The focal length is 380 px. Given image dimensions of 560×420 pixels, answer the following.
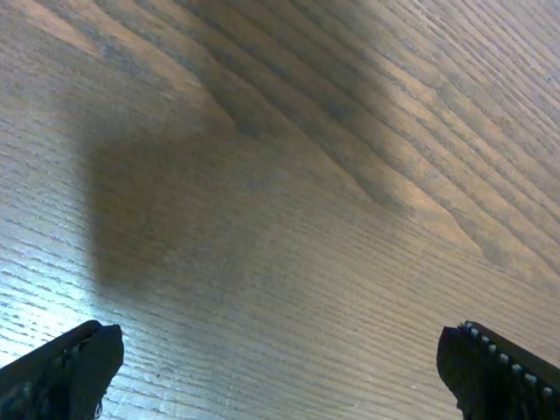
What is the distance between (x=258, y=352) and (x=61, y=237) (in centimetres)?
9.9

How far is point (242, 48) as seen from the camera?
0.169m

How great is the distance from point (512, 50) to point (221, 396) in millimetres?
249

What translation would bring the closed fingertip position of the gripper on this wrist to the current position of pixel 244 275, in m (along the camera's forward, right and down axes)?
(0.079, -0.016, -0.004)

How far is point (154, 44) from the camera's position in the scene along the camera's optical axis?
0.516 feet

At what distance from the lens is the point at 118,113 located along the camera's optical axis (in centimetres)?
15.4

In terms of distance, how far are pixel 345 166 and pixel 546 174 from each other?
143 mm

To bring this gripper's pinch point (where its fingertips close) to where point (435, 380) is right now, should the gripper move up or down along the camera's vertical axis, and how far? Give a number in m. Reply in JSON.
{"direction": "down", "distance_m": 0.063}

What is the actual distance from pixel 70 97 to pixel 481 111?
209 millimetres

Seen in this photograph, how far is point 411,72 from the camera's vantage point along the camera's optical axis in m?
0.199

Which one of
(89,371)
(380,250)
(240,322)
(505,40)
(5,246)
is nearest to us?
(89,371)

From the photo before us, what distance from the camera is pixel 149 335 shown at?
0.161 metres

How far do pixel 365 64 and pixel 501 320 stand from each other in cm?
17.1

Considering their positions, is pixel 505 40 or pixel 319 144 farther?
pixel 505 40

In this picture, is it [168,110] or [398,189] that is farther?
[398,189]

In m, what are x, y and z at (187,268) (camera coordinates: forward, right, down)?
(0.165, -0.040, 0.026)

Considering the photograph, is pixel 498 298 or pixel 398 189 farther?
pixel 498 298

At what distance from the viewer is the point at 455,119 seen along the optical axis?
21.0 cm

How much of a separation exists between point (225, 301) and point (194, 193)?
5.1 centimetres

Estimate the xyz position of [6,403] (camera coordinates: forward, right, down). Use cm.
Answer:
(6.2, -4.5, 3.2)

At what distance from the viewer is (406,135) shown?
7.86 inches

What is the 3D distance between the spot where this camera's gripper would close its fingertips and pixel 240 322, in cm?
8.3

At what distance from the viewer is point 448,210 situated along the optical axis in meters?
0.211

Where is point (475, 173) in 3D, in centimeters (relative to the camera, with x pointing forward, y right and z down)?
(21.6, 11.2, -2.1)

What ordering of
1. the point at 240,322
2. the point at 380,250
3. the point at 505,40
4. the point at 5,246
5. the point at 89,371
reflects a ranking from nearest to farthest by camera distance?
1. the point at 89,371
2. the point at 5,246
3. the point at 240,322
4. the point at 380,250
5. the point at 505,40

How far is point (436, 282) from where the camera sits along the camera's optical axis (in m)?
0.210

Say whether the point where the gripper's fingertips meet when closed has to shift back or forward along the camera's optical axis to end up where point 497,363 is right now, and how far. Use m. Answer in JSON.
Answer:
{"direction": "back", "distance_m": 0.018}
